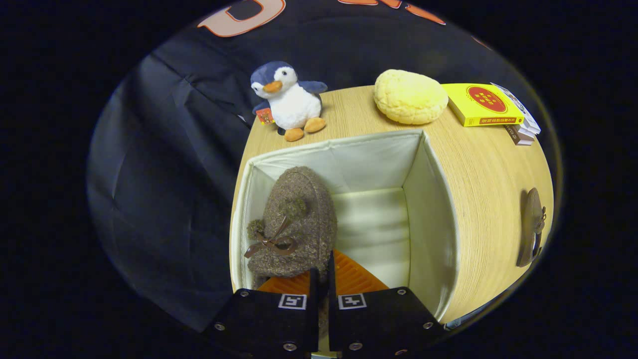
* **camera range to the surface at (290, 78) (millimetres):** 253
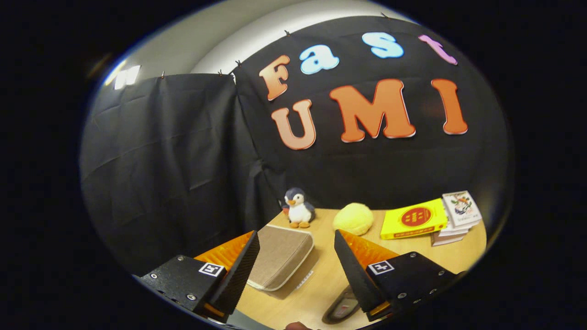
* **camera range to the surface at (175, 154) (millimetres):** 698
